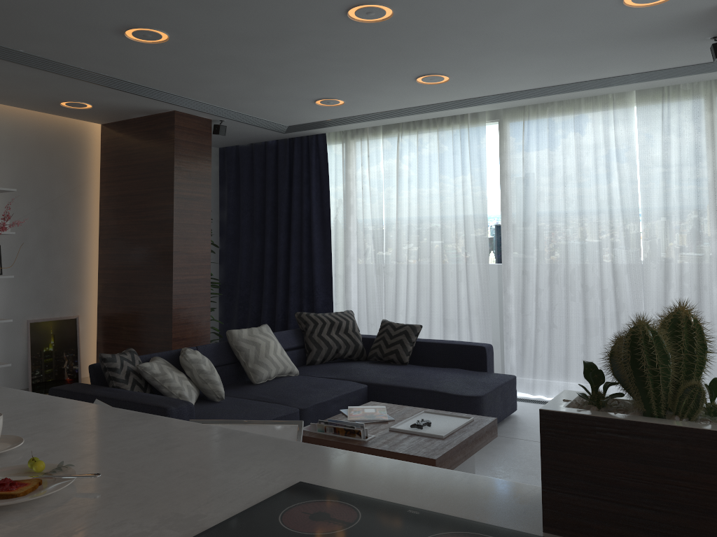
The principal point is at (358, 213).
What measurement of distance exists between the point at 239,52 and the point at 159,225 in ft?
7.17

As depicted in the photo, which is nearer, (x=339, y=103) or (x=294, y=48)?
(x=294, y=48)

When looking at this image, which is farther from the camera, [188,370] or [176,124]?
[176,124]

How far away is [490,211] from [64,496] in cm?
497

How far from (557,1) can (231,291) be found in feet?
16.9

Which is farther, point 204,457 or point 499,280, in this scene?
point 499,280

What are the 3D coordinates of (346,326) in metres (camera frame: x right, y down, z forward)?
(-0.10, 1.01, 5.47)

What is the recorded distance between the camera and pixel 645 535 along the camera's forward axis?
0.96 m

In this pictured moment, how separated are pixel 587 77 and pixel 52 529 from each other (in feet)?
14.7

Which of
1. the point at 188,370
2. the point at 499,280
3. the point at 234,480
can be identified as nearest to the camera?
the point at 234,480

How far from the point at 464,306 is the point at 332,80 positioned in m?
2.50

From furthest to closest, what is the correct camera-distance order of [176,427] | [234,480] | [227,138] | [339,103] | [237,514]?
[227,138] → [339,103] → [176,427] → [234,480] → [237,514]

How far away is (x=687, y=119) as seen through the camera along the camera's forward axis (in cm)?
488

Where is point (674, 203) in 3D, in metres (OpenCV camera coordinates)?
(2.50, -0.08, 4.89)

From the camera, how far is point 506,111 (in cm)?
562

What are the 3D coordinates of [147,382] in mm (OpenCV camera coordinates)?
(-1283, 1032, 3760)

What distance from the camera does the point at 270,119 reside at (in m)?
5.94

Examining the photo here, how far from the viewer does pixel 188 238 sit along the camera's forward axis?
5584 millimetres

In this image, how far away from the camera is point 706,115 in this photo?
480 cm

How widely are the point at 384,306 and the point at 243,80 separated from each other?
108 inches

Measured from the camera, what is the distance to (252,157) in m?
7.20

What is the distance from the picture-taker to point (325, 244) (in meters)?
6.59

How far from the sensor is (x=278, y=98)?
516cm
